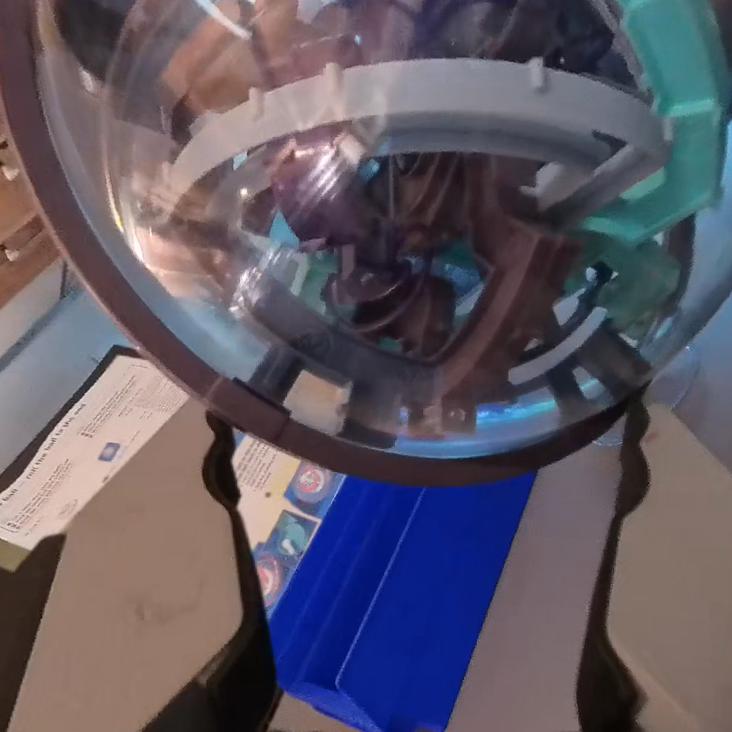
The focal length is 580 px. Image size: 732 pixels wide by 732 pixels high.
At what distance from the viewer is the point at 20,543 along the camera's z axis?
0.679 meters

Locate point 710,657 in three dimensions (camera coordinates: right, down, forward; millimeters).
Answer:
(41, 35, 61)

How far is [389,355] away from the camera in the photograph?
0.097 meters

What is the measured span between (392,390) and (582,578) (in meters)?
0.344

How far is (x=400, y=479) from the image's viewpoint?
0.106 metres

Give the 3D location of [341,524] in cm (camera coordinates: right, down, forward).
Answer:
(-2.2, 17.6, 61.3)

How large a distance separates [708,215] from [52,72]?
0.100 meters

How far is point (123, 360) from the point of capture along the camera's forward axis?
86.1cm

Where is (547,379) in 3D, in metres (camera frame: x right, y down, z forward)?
(0.033, 0.003, 0.101)

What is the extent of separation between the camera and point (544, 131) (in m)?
0.080

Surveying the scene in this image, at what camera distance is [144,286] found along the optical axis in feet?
0.318

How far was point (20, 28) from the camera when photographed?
0.093 meters

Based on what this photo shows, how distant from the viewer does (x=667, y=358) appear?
0.107 meters

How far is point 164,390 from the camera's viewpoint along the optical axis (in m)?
0.800
